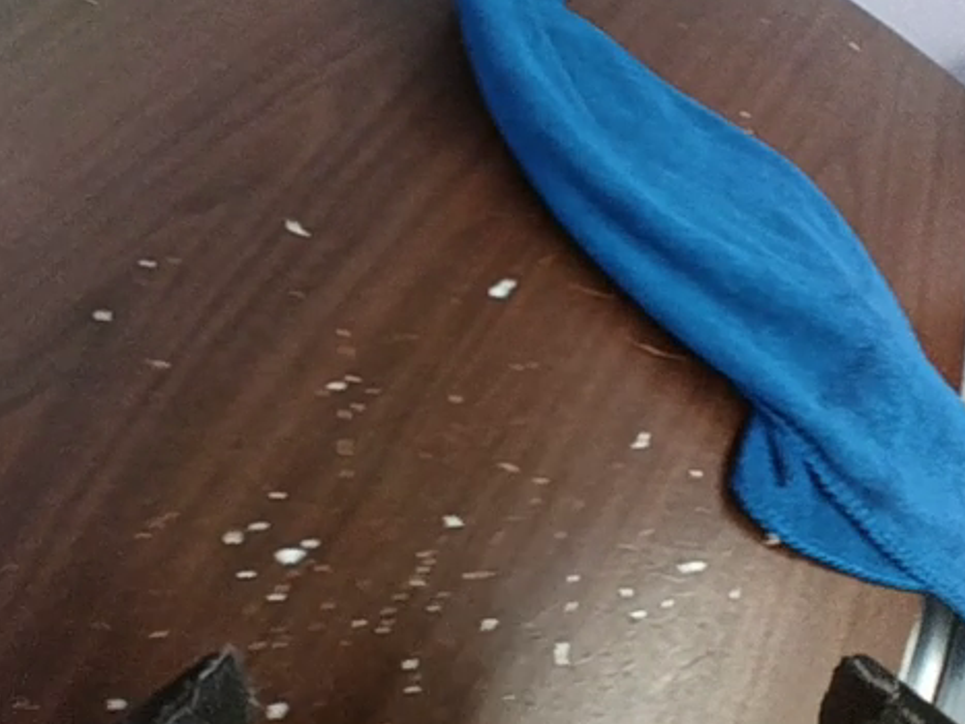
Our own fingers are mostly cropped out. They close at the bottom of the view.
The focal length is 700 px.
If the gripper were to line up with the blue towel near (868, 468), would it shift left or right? right
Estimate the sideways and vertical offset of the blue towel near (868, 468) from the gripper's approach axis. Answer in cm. right by 10.9, down by 3.5
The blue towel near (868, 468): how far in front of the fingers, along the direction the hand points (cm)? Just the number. 11.0
